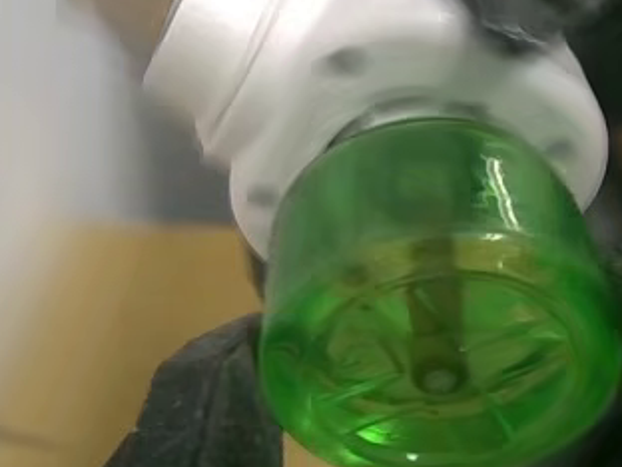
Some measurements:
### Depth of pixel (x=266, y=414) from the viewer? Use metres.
Somewhere near 0.096m.

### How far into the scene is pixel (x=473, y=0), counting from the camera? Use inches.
The camera is 4.3in from pixel (x=473, y=0).

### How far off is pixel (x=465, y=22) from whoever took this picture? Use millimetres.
Somewhere near 107mm.

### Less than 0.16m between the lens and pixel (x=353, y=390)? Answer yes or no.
yes

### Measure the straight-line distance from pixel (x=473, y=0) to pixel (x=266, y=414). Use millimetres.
They're about 62mm apart.

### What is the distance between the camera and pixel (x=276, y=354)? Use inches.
I'd estimate 3.6in.

